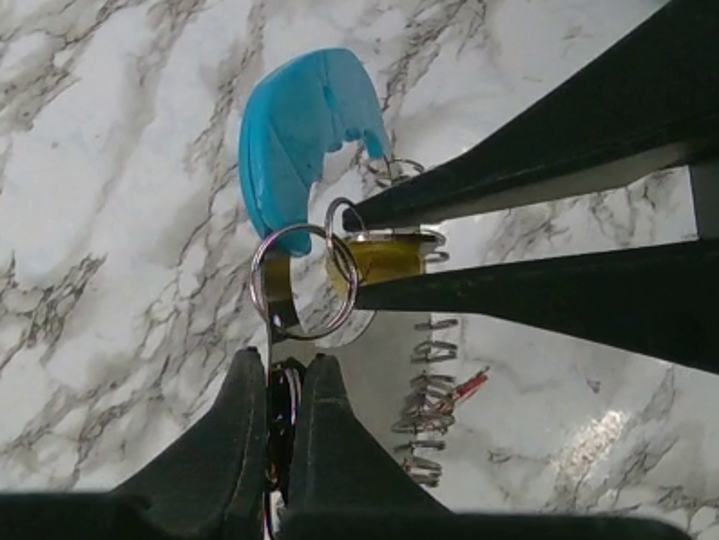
What is the Euclidean distance between point (198, 294) and point (540, 294), in meters? Leave out the unit.

0.325

Range to point (198, 294), in meters? Leave out the unit.

0.425

I'd like the distance from the camera to point (57, 423). (in meters) Leave out the unit.

0.409

Which one is closer to the lens, point (638, 305) or point (645, 218), in this image?

point (638, 305)

Let me check the distance from point (142, 57) to point (638, 305). (in meters) Leave out the unit.

0.414

Depth estimate for point (632, 274), please. (in meters) Leave out the unit.

0.114

